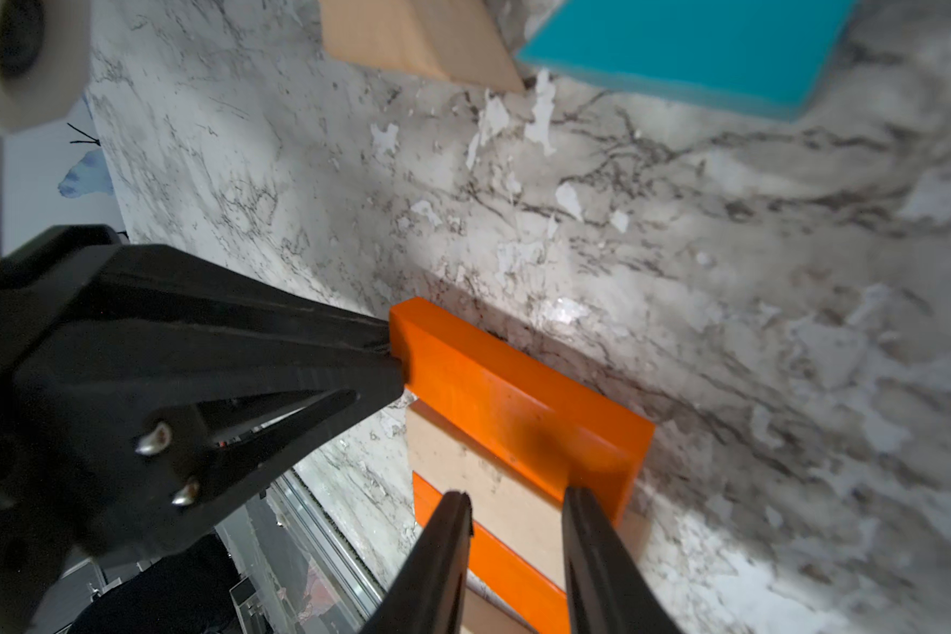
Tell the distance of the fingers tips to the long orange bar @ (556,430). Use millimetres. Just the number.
25
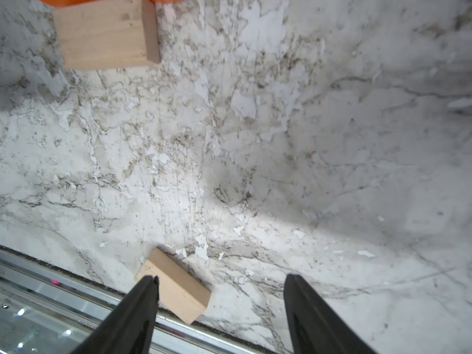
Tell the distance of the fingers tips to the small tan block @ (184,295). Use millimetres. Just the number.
72
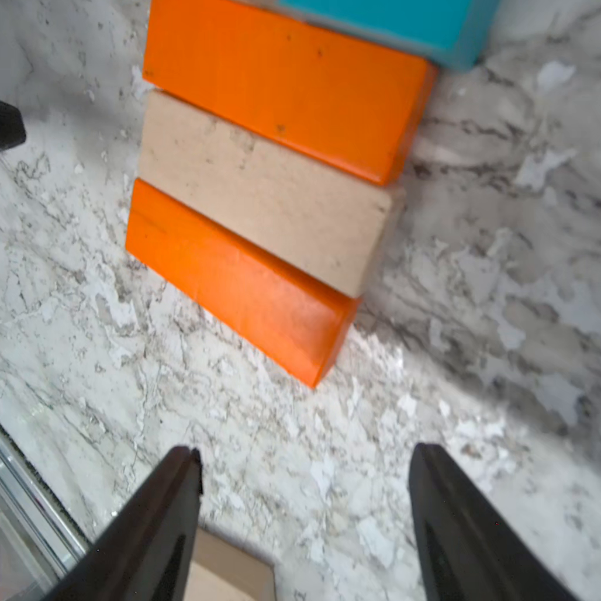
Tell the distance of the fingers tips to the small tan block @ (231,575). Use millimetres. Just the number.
108
